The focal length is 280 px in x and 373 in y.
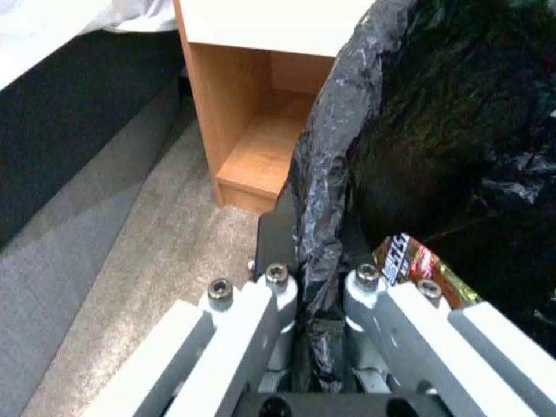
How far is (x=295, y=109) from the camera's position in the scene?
0.705 meters

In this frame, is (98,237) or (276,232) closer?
(276,232)

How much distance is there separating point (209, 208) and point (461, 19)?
1.807ft

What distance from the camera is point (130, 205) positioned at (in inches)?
24.82

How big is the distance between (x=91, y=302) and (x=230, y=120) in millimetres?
366

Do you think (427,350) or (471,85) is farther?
(471,85)

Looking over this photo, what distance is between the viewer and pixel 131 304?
1.645 ft

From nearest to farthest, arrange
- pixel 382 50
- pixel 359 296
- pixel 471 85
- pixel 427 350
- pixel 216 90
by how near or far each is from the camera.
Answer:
pixel 427 350 < pixel 359 296 < pixel 382 50 < pixel 471 85 < pixel 216 90

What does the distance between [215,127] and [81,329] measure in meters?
0.354

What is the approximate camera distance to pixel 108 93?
0.447 meters

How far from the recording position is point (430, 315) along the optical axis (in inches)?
2.77

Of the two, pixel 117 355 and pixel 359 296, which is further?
pixel 117 355

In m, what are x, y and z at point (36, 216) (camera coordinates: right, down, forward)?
(-0.340, 0.010, 0.397)

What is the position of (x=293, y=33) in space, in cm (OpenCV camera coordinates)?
(2.2, -17.1, 37.1)

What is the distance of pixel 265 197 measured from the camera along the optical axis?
57.4cm

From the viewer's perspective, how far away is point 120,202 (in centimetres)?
59.6

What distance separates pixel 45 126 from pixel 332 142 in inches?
16.53

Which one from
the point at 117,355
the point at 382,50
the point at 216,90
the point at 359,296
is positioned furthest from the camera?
the point at 216,90

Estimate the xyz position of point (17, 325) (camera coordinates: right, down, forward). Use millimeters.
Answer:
(-359, 123, 389)

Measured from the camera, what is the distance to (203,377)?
0.203 feet

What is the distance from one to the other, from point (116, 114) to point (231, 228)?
258mm

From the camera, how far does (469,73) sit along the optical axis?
0.514 ft

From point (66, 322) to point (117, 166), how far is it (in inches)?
9.27
